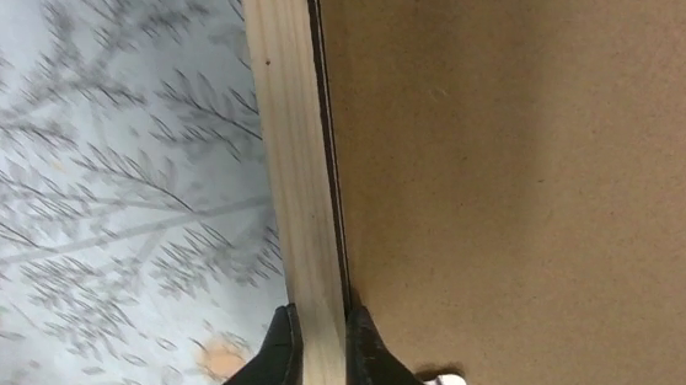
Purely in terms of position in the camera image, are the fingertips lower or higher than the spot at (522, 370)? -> higher
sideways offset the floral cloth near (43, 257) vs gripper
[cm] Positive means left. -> 9.4
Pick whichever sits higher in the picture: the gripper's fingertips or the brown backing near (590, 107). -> the brown backing near (590, 107)
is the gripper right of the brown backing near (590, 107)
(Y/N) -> N
